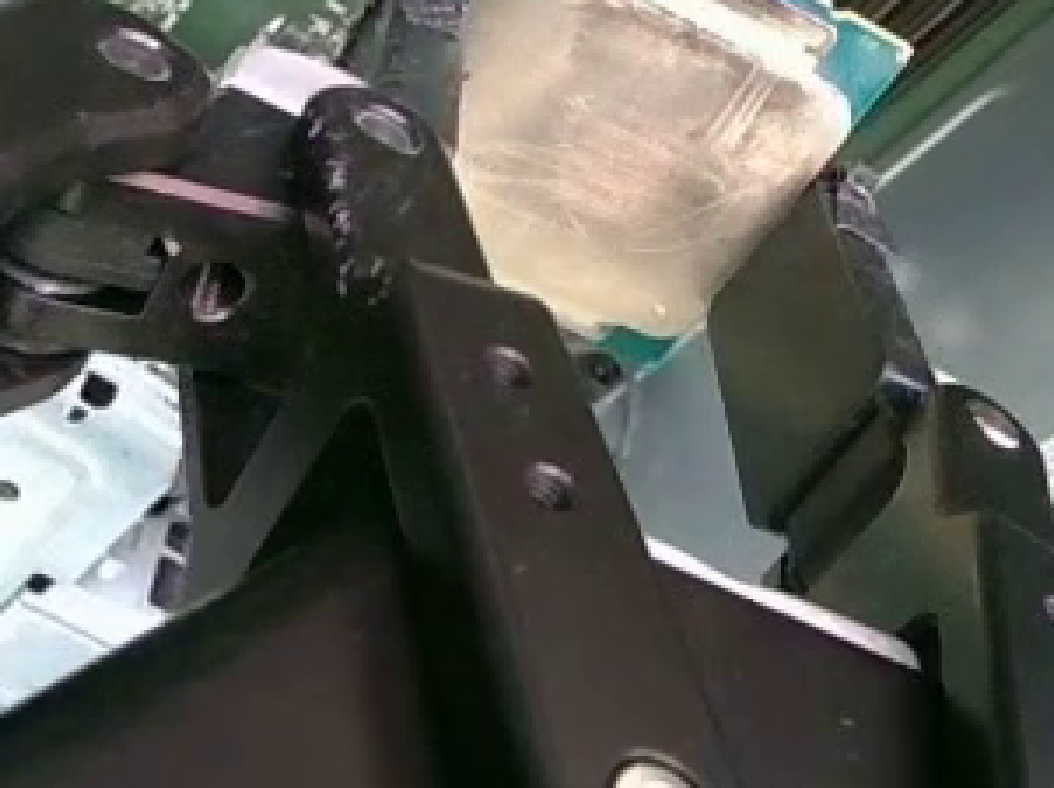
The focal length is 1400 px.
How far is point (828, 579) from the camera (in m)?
0.116
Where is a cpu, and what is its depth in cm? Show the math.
Location: (642, 134)
Edges: (457, 33), (782, 213)
Span in the image = sqrt((782 - 457)**2 + (213 - 33)**2) = 372 px
Actual span ~ 4.1 cm
Distance from the camera = focal length * actual span / span in the image = 1400 * 4.1 / 372 = 15.4 cm
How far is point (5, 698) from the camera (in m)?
0.314
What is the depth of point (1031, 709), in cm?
8.3
